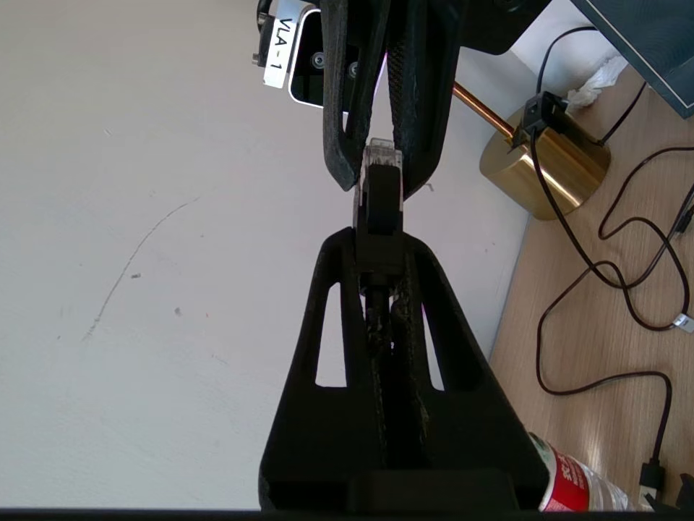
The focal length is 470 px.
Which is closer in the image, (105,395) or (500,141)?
(105,395)

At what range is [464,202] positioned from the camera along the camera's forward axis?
23.60 inches

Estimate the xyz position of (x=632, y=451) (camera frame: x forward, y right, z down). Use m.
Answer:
(0.350, 0.212, 0.142)

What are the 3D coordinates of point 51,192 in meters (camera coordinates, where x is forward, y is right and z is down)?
(0.380, -0.245, -0.056)

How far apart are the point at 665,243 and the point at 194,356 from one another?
0.410m

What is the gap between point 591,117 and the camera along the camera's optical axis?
67.0cm

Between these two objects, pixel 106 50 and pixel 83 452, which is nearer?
pixel 83 452

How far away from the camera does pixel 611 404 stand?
387mm

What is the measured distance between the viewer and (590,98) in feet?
2.283

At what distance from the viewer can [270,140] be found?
1.619 feet

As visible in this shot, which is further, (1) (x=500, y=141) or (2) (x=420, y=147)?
(1) (x=500, y=141)

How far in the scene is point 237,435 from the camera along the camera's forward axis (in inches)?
15.40

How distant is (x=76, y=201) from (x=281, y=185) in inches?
7.46

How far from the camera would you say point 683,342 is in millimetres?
366

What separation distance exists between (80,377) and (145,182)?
0.176m

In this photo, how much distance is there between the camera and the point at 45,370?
0.342 metres

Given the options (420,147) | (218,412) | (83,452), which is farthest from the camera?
(218,412)

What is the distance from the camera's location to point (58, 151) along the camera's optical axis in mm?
391

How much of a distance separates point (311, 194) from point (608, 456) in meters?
0.353

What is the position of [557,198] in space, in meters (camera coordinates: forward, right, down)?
(0.574, 0.253, -0.075)

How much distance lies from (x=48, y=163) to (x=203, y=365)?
214 mm

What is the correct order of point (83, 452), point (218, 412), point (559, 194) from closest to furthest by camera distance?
point (83, 452)
point (218, 412)
point (559, 194)

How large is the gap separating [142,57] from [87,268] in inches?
8.57
